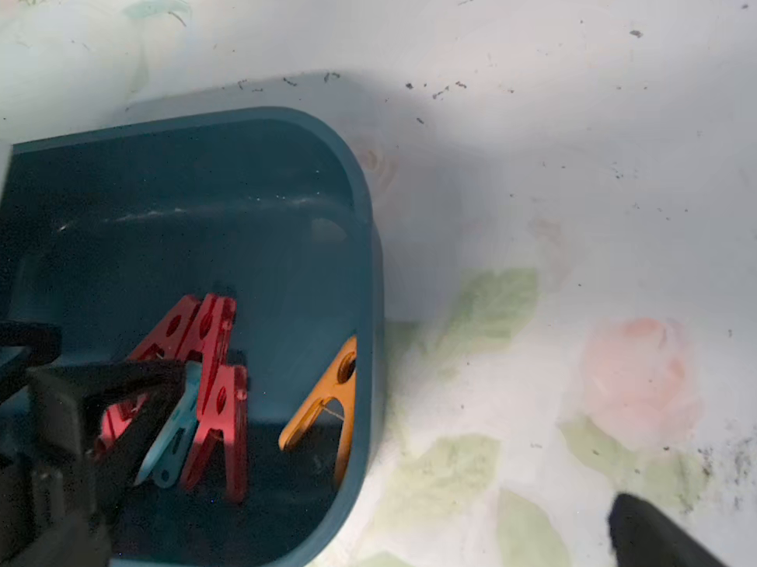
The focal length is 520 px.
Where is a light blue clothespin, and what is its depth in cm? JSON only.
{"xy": [158, 471], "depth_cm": 25.8}
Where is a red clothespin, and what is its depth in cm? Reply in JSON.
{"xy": [225, 419], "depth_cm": 24.4}
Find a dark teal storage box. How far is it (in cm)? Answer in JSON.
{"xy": [225, 203], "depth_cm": 28.9}
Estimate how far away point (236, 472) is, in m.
0.24
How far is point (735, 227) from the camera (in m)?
0.22
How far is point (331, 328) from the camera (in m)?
0.25
